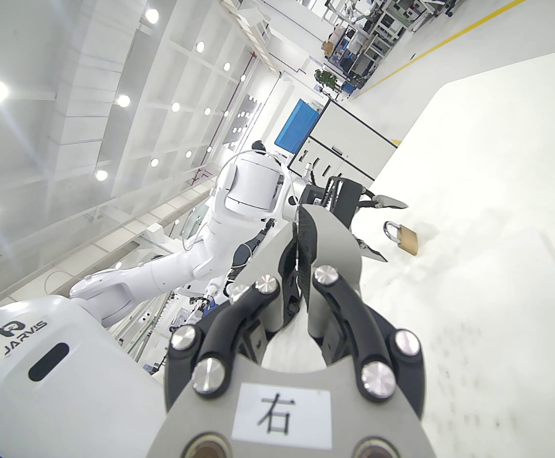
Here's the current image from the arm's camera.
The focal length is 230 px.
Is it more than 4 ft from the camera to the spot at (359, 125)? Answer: yes
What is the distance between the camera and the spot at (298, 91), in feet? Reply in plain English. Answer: That's 20 ft.
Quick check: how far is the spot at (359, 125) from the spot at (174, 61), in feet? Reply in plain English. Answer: They're about 14 ft apart.
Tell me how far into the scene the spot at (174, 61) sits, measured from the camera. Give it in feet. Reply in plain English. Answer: That's 14 ft.
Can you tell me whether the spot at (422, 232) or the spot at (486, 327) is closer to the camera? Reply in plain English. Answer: The spot at (486, 327) is nearer the lens.
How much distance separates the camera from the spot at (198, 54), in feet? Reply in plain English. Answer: It's 15 ft away.
